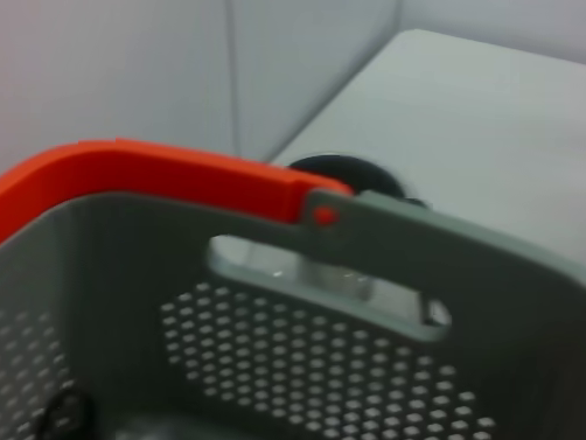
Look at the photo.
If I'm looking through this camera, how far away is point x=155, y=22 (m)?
0.430
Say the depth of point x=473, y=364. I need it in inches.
12.4
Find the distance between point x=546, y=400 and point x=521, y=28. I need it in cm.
61.1
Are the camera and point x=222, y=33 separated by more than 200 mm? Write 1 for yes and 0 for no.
1
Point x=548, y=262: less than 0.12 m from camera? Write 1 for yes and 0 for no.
0
